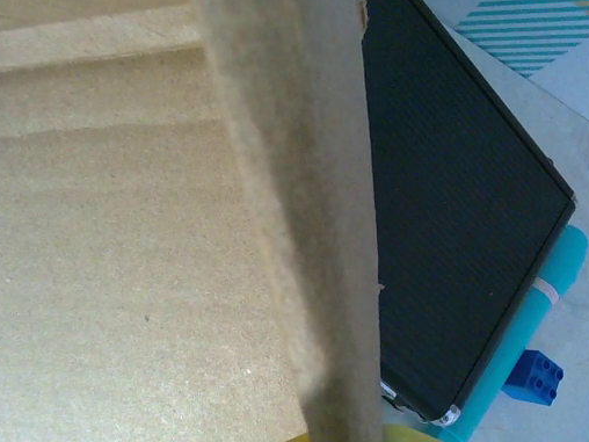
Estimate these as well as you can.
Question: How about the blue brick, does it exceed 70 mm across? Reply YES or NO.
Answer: NO

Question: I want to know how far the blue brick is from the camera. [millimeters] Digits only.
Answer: 340

